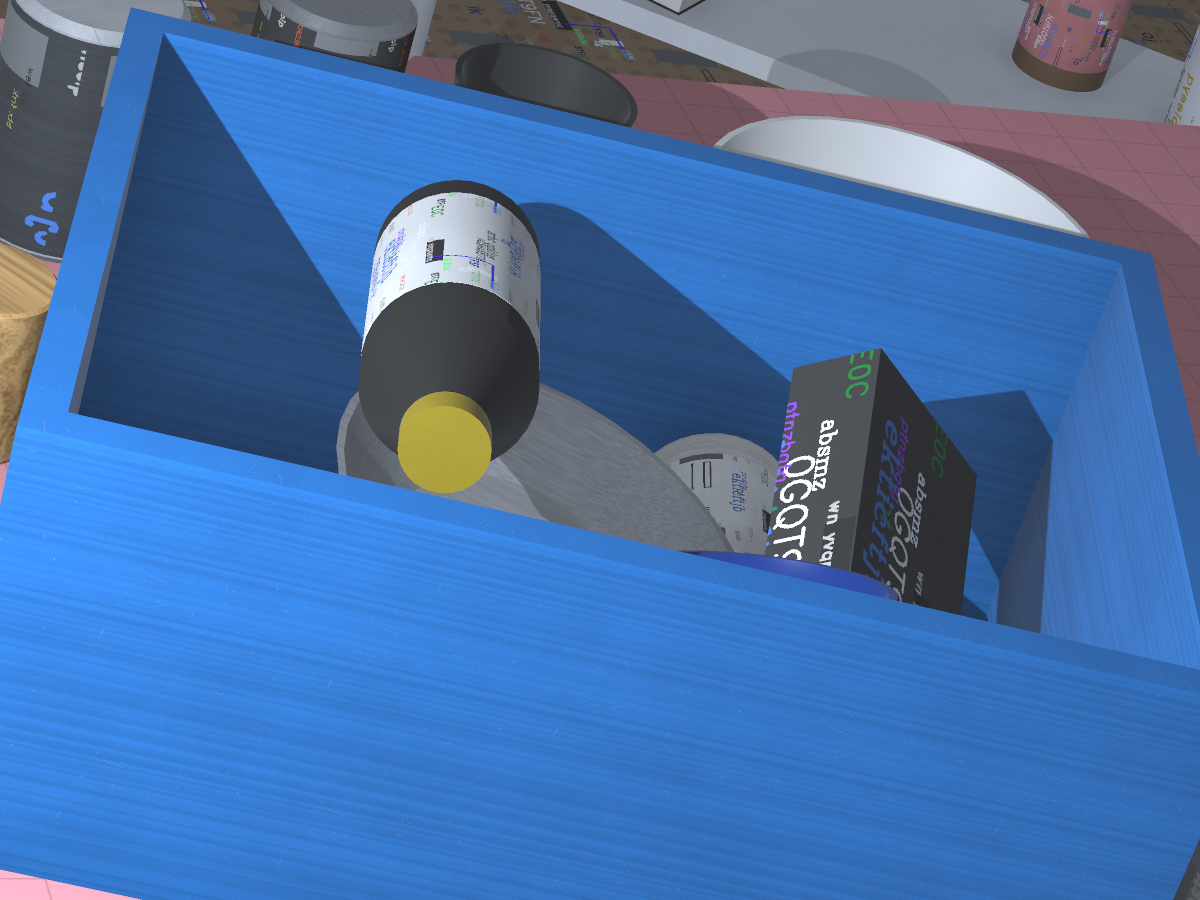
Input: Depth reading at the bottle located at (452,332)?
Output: Around 1.25 m.
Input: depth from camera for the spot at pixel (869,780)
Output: Around 1.23 m.
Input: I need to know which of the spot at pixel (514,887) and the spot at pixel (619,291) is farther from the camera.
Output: The spot at pixel (619,291).
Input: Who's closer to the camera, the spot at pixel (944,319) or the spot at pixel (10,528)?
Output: The spot at pixel (10,528).
